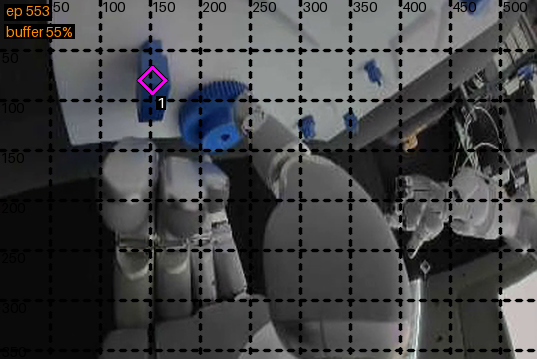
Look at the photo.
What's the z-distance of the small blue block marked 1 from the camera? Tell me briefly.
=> 63 millimeters.
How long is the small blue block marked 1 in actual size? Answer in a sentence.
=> I'd say 31 millimeters.
